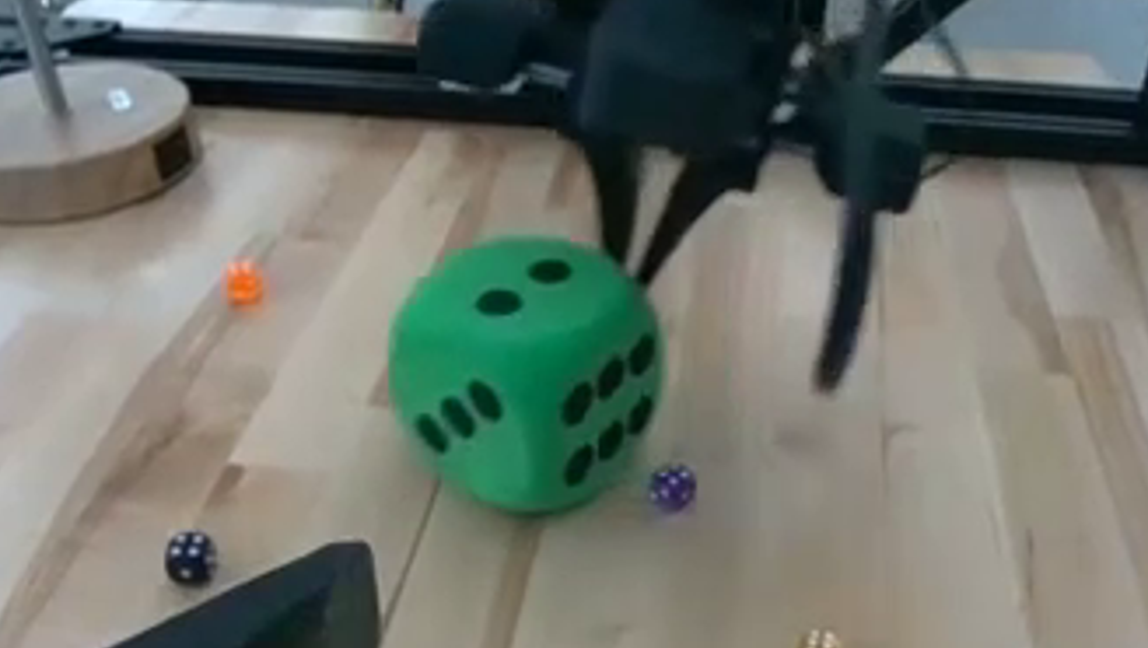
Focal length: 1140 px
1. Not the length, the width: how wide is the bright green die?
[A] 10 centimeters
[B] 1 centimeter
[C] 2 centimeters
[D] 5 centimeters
A
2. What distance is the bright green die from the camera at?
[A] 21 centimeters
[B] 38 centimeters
B
